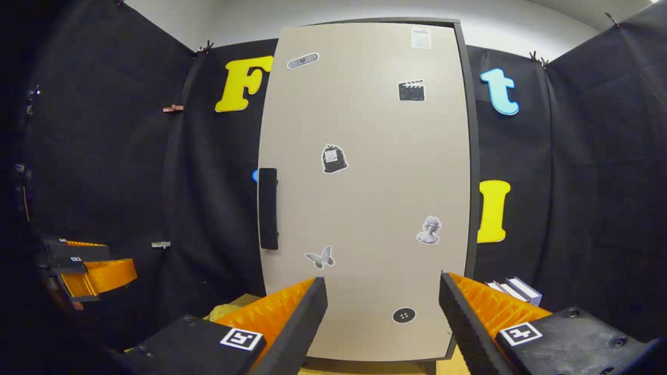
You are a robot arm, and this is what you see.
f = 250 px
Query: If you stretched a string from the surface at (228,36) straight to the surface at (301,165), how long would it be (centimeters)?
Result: That's roughly 127.0cm.
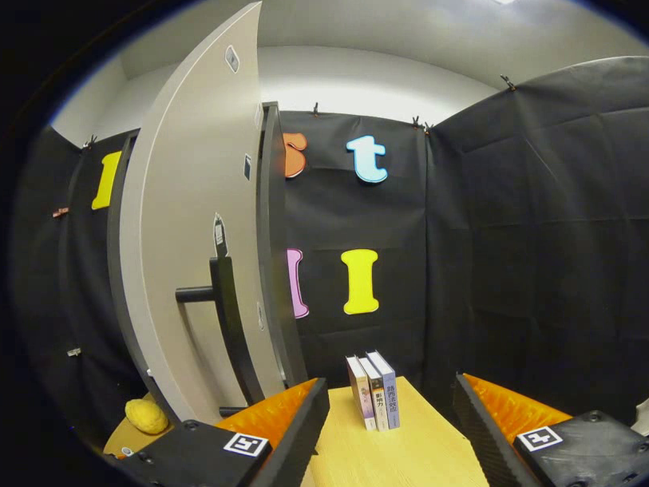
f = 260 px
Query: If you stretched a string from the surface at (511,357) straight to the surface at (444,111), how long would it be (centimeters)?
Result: That's roughly 144.5cm.
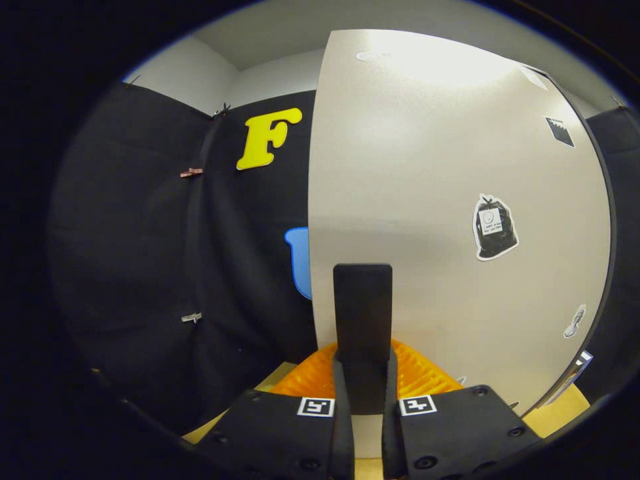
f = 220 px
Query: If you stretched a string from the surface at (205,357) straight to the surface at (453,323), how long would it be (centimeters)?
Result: That's roughly 112.6cm.
